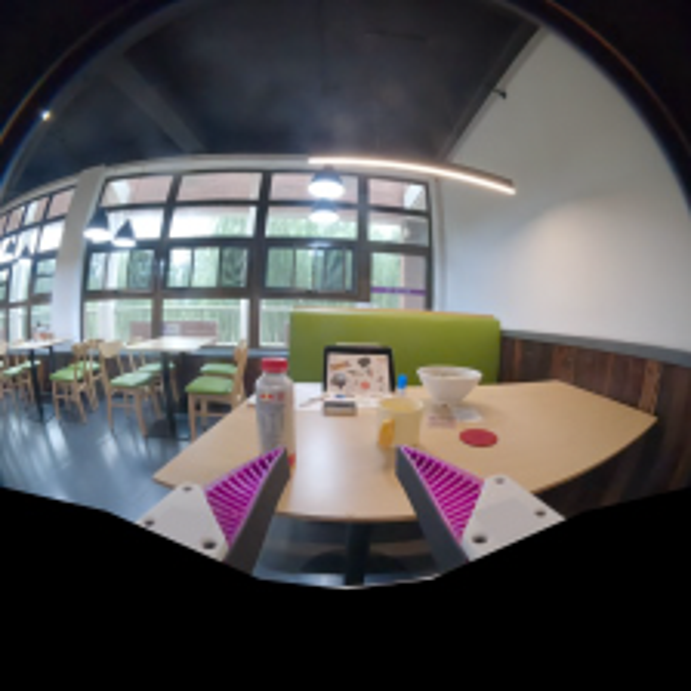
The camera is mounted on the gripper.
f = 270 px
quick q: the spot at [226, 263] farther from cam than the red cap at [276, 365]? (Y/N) Y
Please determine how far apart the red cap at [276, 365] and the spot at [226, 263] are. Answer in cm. ~268.7 cm
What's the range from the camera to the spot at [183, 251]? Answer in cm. ~249.9 cm
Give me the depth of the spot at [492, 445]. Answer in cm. ~45.8 cm
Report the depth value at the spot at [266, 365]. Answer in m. ~0.400 m
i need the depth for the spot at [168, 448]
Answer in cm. ~169.4 cm
